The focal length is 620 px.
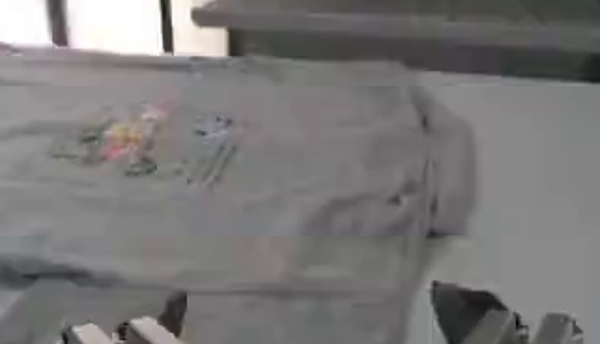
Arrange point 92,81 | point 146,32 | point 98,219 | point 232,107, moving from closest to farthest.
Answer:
point 98,219 → point 232,107 → point 92,81 → point 146,32

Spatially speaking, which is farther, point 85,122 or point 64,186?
point 85,122

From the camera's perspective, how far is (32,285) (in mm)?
342

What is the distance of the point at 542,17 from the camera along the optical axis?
1.250 m

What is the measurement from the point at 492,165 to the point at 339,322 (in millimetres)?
238

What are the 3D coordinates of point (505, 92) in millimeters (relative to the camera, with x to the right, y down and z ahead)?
(218, -84, 657)

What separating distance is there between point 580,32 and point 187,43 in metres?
1.177

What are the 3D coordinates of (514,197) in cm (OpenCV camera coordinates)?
(15.4, 1.8, 44.5)

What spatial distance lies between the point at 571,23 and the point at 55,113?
101.7 cm

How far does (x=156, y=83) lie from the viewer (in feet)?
2.156

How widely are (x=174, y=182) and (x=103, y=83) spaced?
0.258 metres

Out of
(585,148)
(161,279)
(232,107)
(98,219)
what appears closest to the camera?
(161,279)

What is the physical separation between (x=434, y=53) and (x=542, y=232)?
3.945 feet

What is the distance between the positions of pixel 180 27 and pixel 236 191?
1.593m

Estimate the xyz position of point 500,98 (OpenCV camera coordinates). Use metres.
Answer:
(0.208, -0.077, 0.644)

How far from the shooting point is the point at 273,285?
1.125ft

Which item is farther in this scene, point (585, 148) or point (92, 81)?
point (92, 81)

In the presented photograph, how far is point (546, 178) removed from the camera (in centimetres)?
47.5

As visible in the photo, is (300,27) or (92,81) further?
(300,27)

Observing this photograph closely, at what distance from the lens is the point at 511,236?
1.302 feet

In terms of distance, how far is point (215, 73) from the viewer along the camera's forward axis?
69.3 cm

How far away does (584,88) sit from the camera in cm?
67.2

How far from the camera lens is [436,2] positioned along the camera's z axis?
4.389 feet
